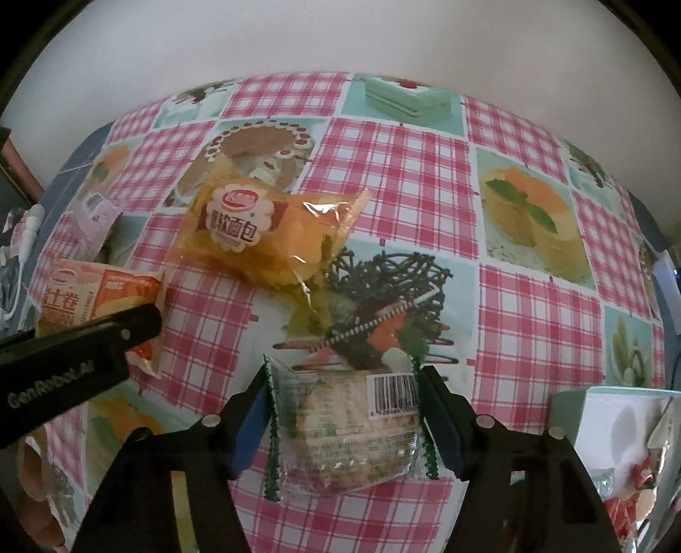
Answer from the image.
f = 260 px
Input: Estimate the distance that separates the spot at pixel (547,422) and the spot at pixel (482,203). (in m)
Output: Approximately 0.155 m.
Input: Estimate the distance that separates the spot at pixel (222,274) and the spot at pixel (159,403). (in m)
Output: Approximately 0.088 m.
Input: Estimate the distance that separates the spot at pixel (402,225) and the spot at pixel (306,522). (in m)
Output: Approximately 0.177 m.
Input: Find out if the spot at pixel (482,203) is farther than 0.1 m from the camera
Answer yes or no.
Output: Yes.
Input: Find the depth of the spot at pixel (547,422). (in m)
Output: It's roughly 0.109 m from the lens.
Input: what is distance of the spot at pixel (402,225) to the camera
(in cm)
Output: It's roughly 15.5 cm from the lens.
